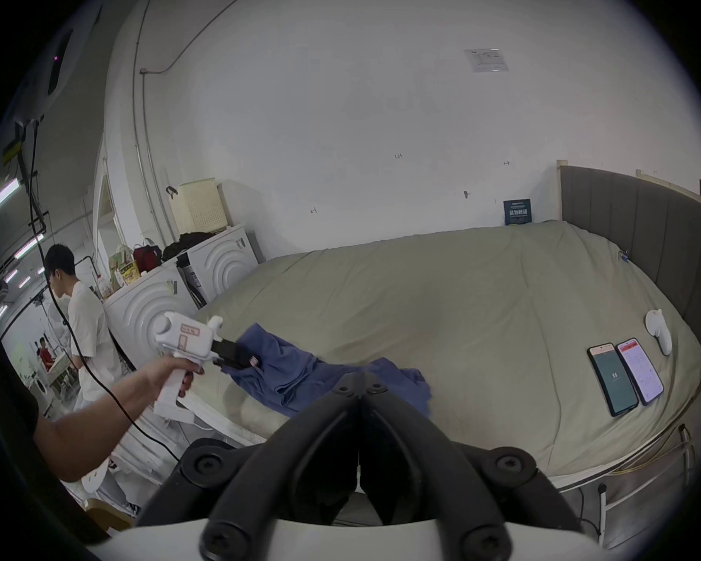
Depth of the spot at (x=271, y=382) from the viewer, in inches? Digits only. 14.6
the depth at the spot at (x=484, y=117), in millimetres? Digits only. 817
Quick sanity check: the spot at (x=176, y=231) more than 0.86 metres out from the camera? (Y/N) Y
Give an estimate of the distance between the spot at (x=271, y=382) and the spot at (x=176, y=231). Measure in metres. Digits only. 2.128
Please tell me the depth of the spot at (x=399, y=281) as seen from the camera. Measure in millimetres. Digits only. 734
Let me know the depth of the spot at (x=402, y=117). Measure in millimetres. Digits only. 981
